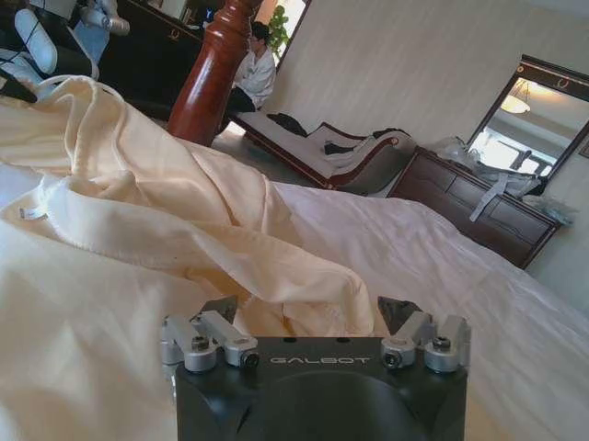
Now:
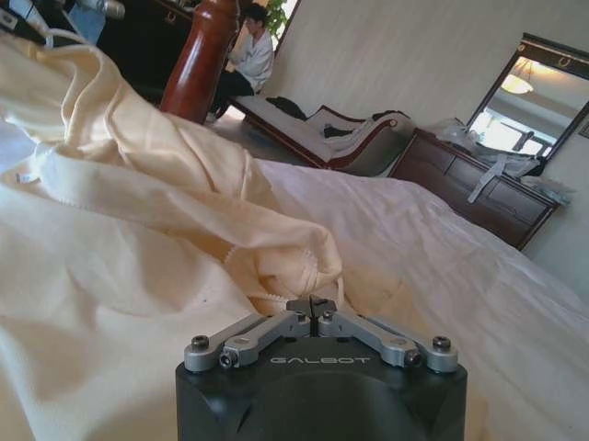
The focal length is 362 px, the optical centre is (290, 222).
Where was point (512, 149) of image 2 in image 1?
[510, 167]
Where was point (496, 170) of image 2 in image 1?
[498, 189]
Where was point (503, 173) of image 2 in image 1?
[505, 192]
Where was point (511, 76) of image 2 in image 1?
[509, 96]
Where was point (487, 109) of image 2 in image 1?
[486, 129]
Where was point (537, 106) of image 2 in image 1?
[534, 125]
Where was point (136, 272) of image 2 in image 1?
[156, 327]
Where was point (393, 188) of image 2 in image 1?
[400, 209]
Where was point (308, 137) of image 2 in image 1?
[309, 153]
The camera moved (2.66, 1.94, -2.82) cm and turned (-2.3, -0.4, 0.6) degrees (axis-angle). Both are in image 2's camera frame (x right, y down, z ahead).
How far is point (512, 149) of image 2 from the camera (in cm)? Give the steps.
Match in image 1: (510, 167)
Lens distortion: small
With the camera's turn undone = (510, 167) rotated by (2.3, 0.4, -0.6) degrees = (514, 149)
Shift in x = 514 - 512 = 2 px, too small to triangulate
Depth ~ 296.2 cm
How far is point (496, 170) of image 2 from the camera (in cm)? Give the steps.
Match in image 1: (498, 189)
Lens distortion: small
With the camera's turn undone = (498, 189) rotated by (2.3, 0.4, -0.6) degrees = (502, 172)
Shift in x = 502 - 496 = 6 px, too small to triangulate
Depth ~ 261.6 cm
